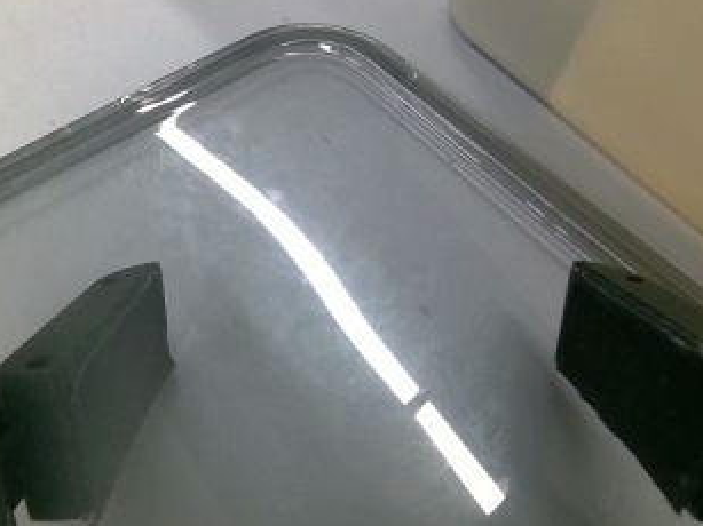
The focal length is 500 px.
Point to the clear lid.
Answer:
(291, 158)

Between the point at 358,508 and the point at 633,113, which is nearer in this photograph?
the point at 358,508

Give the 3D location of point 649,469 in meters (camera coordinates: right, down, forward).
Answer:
(0.042, 0.029, 0.073)

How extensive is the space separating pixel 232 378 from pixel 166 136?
0.069m

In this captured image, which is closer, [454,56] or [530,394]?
[530,394]

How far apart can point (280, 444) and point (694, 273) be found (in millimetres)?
104

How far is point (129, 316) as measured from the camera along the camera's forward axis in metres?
0.072

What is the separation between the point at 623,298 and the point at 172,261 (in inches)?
3.52

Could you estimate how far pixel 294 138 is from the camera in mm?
133

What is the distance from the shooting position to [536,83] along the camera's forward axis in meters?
0.142

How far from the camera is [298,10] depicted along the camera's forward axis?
0.160 meters

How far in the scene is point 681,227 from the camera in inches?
5.06

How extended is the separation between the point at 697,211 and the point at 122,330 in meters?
0.130

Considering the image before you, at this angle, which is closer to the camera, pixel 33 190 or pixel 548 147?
pixel 33 190

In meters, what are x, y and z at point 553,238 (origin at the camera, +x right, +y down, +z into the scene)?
(0.049, -0.006, 0.124)

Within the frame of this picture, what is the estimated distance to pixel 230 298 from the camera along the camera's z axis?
110 millimetres

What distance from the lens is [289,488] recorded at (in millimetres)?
93

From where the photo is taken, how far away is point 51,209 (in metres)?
0.116
